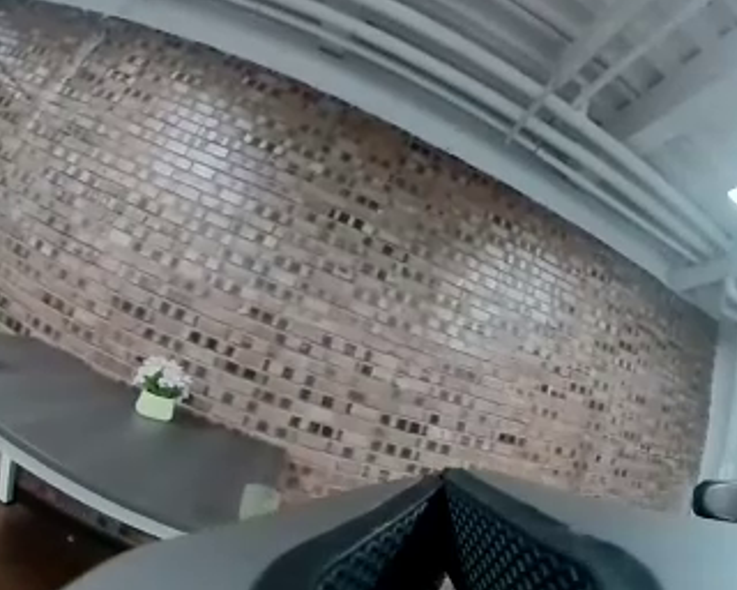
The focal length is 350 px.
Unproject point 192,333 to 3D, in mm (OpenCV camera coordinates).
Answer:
(-729, 154, 1421)

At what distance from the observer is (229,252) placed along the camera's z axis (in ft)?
4.911

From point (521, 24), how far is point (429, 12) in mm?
509

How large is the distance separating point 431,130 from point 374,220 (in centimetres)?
64.6

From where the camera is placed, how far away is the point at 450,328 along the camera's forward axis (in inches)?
63.75

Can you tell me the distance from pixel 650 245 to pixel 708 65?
55.93 inches

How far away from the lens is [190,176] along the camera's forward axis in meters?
1.512

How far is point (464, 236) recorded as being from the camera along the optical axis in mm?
1711

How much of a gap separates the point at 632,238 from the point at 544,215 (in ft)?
2.695

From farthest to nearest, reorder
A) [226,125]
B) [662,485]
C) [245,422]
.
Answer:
[662,485], [226,125], [245,422]

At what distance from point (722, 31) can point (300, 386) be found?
2.547m

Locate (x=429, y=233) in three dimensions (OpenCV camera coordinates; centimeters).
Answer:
(29.4, -30.3, 168.0)

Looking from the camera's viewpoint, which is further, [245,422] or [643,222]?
[643,222]

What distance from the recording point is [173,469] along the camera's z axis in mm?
829

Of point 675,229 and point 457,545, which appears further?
point 675,229

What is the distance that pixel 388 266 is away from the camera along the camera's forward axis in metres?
1.612

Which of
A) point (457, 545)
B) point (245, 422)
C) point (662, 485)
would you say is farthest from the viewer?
point (662, 485)

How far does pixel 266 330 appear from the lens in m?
1.474

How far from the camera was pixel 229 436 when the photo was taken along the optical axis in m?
1.278

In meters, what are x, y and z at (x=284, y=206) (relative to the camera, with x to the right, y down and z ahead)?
(-0.385, -0.395, 1.572)

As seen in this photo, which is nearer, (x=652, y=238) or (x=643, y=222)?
(x=643, y=222)

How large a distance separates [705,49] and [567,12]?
0.722m

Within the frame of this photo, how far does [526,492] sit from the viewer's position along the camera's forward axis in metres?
0.089
